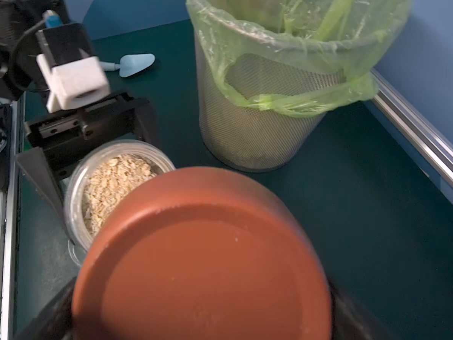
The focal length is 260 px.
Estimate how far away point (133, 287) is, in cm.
7.7
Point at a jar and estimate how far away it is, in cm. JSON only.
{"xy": [115, 148], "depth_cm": 19.6}
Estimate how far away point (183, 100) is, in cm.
59.4
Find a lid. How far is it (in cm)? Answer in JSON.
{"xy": [201, 306], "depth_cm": 7.7}
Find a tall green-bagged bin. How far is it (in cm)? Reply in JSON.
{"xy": [297, 2], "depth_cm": 41.8}
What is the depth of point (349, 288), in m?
0.39
